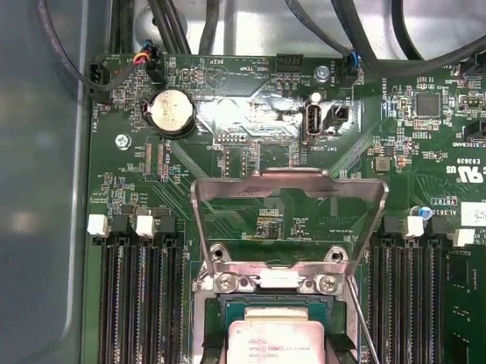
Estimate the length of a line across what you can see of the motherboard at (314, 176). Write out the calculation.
Physical size ≈ 14.3 cm
Edge pixels: (309, 361), (318, 58)
Size in pixels = √((318 - 309)² + (361 - 58)²) = 303 px
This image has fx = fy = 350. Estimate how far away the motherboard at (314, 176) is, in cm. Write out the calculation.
Distance = focal length × physical size / size in pixels = 350 × 14.3 / 303 = 16.5 cm
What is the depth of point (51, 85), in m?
0.138
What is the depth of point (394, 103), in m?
0.168
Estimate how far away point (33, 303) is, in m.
0.130
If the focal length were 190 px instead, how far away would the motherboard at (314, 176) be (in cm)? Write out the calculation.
Distance = focal length × physical size / size in pixels = 190 × 14.3 / 303 = 9.0 cm
